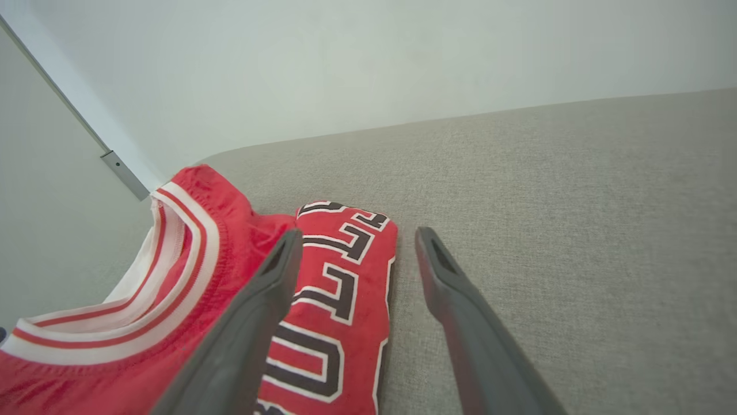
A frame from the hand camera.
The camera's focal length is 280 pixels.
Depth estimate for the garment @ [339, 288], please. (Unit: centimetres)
That's 14.7 cm.
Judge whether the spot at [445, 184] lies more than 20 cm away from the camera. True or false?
True.
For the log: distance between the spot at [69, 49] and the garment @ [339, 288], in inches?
Straight line: 43.9 in.
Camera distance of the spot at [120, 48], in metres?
Close to 0.677 m.
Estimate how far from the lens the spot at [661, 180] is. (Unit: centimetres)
About 17.6 cm.
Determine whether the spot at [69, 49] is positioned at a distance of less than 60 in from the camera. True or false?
True.
